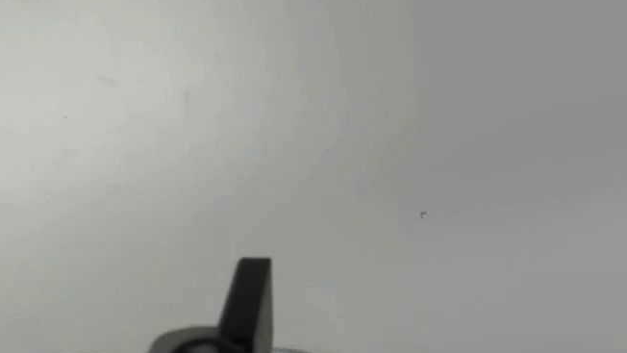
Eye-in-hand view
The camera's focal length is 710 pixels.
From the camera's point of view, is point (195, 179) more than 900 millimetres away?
No.
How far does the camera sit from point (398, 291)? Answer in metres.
Point (398, 291) sits about 0.362 metres away.
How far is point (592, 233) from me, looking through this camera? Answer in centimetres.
Looks like 36.4 centimetres.
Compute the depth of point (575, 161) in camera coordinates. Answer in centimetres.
Roughly 36.9 centimetres.
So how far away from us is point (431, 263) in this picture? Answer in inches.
Looks like 14.3 inches.
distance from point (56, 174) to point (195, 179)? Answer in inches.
Estimated: 2.9 inches.
